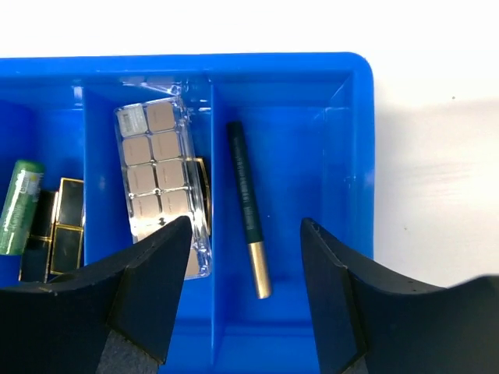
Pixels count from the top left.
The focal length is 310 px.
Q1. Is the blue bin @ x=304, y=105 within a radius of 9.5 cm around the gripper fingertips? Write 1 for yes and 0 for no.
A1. 0

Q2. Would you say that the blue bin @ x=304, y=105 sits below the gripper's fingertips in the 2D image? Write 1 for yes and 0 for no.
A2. 0

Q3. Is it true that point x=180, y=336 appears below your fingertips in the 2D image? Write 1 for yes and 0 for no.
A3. 1

